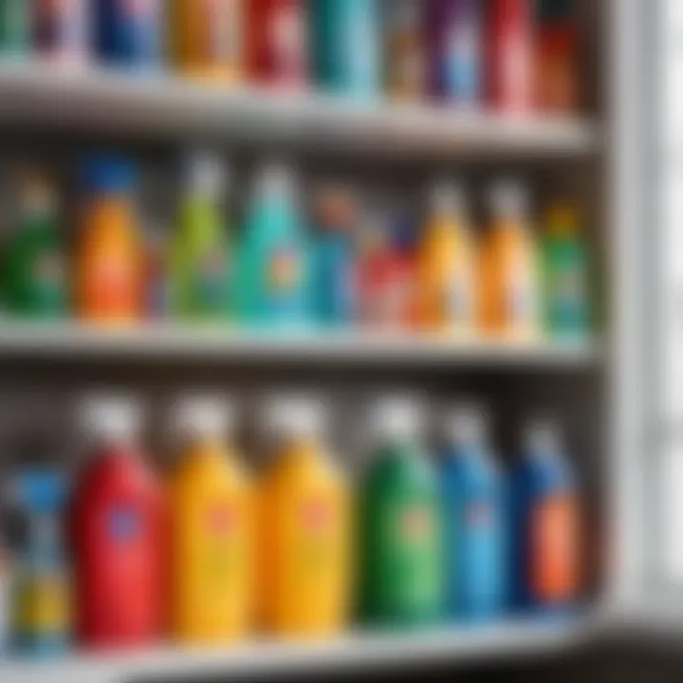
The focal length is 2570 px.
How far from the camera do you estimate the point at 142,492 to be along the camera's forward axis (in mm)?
3453

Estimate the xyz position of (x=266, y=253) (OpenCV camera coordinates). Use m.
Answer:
(-0.11, -0.13, 3.67)

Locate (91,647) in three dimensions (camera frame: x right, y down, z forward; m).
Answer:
(-0.33, 0.41, 3.42)

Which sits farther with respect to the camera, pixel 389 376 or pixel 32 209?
pixel 389 376

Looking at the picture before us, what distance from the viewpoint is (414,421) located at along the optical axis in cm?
413

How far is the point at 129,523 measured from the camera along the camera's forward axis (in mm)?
3426

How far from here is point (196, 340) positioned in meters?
3.54

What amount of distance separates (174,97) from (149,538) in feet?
1.98

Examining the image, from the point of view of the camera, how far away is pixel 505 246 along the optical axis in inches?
156

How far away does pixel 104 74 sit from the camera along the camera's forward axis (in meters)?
3.46

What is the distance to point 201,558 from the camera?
3489mm

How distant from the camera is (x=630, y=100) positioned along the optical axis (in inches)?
159

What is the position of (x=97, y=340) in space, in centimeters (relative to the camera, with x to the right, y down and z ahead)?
(-33, 0, 345)

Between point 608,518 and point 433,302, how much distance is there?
442mm

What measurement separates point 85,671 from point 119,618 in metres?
0.12

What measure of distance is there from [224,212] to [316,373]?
1.20ft

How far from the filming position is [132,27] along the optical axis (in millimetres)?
3512

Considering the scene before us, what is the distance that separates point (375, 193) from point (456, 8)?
1.51ft

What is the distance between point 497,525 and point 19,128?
3.04 ft

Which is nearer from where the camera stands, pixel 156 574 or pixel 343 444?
pixel 156 574
